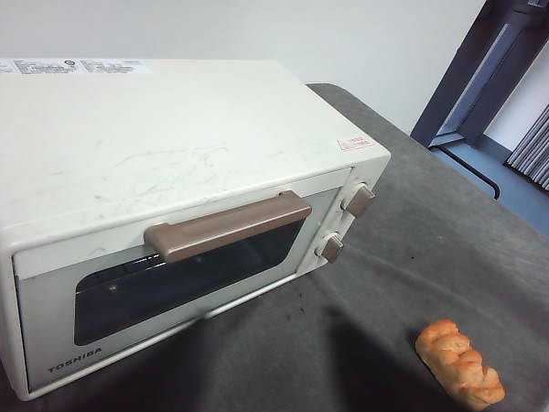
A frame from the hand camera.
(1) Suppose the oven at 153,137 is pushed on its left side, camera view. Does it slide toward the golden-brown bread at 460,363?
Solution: Yes.
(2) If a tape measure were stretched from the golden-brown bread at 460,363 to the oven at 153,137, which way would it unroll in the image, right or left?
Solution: Left.
